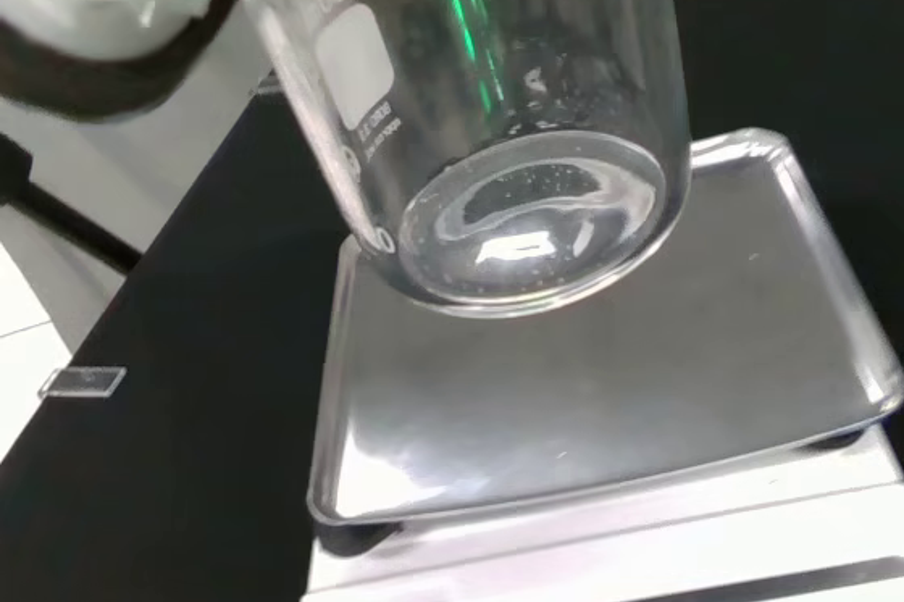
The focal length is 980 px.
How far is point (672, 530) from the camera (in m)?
0.29
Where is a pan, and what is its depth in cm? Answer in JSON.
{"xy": [596, 376], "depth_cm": 33.3}
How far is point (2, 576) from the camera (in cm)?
41.9
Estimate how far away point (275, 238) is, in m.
0.56
